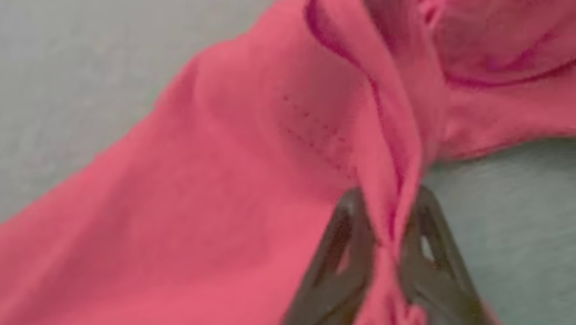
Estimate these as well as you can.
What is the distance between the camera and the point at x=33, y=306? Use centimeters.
About 15.8 cm.

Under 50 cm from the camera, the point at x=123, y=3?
yes

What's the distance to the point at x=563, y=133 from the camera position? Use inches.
It's roughly 6.5 in from the lens.

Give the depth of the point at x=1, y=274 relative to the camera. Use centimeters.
The point at x=1, y=274 sits about 16.8 cm away.

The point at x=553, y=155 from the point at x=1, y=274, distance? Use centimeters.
That's roughly 17.4 cm.

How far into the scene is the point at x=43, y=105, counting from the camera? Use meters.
Estimated at 0.262 m.

